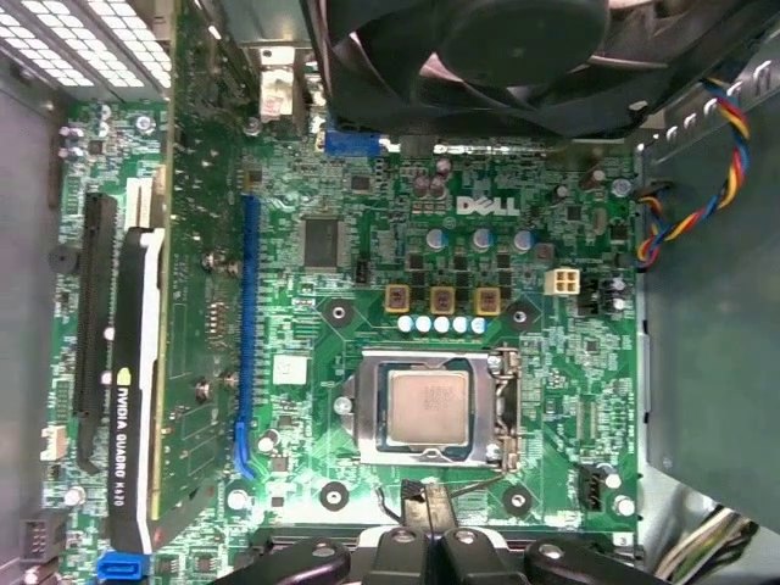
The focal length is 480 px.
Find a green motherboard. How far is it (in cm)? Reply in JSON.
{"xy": [458, 258], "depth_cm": 20.2}
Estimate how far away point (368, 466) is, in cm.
19.8
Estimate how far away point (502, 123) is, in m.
0.154
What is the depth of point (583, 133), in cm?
15.0
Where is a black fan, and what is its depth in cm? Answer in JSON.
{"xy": [440, 43], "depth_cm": 10.7}
